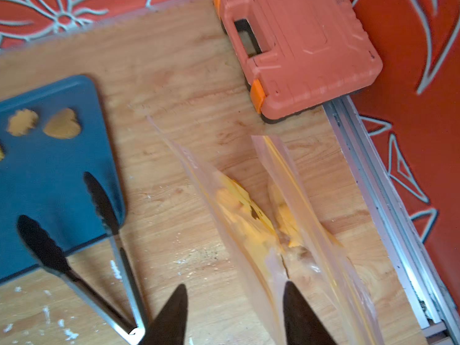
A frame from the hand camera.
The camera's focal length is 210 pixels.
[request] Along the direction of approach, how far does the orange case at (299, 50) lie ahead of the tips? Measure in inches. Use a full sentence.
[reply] The approach-axis offset between the TCP and the orange case at (299, 50) is 11.8 in.
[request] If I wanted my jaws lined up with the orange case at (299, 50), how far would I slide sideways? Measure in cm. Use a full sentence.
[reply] The side offset from the fingertips to the orange case at (299, 50) works out to 9.2 cm to the right.
